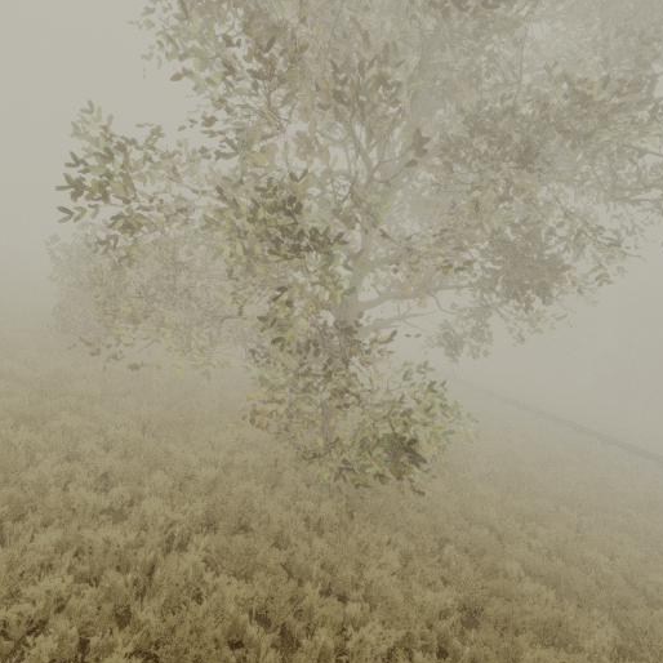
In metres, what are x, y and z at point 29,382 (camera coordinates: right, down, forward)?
(-7.76, 1.30, 10.12)

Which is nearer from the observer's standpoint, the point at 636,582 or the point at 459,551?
the point at 459,551

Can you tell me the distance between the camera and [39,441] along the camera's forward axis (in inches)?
282

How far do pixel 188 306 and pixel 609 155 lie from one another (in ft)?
29.3

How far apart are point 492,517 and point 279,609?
6.24 m

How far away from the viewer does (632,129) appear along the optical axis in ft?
18.4

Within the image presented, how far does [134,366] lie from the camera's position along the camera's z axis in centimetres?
902

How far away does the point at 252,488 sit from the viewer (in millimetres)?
7579

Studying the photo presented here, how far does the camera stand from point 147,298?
879 centimetres

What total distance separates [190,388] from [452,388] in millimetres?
21304

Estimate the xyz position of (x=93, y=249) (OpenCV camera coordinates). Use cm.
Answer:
(-490, -168, 818)

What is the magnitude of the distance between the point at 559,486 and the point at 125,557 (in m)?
12.1

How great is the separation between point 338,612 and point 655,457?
934 inches

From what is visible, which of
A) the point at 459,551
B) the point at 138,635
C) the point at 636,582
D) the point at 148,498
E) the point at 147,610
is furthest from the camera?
the point at 636,582

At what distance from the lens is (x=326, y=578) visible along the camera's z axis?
618cm

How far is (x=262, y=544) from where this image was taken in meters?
5.98

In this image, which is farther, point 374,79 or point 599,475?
point 599,475

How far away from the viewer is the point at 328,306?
24.2 feet

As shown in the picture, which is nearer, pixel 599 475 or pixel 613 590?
pixel 613 590

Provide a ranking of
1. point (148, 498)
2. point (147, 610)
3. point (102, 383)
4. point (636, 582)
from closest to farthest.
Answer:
point (147, 610) < point (148, 498) < point (636, 582) < point (102, 383)

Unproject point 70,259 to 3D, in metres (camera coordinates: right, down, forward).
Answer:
(-8.44, -2.31, 12.79)

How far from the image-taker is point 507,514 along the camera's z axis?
10.4m

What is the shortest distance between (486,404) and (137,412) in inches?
886
